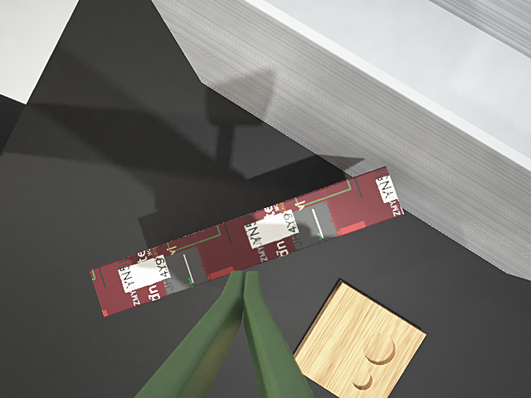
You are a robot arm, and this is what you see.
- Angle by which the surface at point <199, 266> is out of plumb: 90°
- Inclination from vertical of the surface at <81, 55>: 90°
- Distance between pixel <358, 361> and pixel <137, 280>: 21 centimetres
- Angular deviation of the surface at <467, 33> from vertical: 90°
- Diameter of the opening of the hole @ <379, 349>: 3 centimetres
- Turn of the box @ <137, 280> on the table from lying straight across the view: 19°
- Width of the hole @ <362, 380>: 2 centimetres
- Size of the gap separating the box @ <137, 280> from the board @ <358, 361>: 6 centimetres
